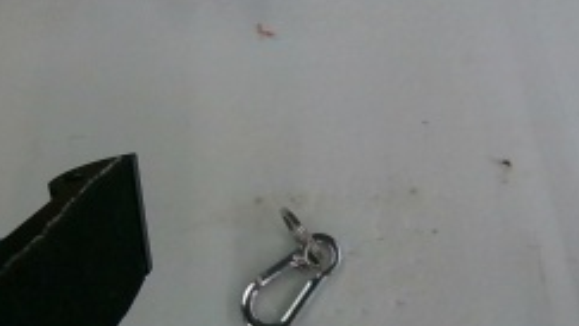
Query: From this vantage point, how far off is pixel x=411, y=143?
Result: Roughly 10 in.
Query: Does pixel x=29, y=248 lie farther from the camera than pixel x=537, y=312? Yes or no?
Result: No.
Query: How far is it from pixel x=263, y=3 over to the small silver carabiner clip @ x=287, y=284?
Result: Best guess: 6 in.
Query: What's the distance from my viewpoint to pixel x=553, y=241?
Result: I'd estimate 9 in.
